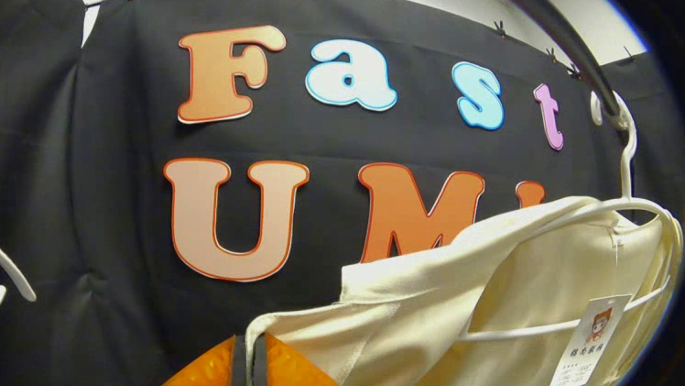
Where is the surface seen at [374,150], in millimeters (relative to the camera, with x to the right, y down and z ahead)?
(80, -113, 704)

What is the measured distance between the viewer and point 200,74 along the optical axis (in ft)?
2.086

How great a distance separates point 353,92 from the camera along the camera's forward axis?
2.352ft

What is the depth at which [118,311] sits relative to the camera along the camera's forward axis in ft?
1.698

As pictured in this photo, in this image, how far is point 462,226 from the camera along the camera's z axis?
71.7 centimetres

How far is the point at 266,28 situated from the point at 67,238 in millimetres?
818

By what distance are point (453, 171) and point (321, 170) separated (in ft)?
1.135

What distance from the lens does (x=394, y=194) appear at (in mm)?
692

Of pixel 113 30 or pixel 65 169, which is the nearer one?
pixel 65 169

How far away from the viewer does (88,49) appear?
0.525 m

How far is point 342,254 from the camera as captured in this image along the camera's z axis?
0.667 meters

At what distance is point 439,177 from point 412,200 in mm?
102

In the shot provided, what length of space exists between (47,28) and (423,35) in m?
1.098

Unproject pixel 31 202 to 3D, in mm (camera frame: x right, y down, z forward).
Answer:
(-608, 15, 336)

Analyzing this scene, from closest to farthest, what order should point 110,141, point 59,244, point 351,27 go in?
point 59,244 → point 110,141 → point 351,27

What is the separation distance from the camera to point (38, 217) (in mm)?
349

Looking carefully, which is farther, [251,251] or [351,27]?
[351,27]
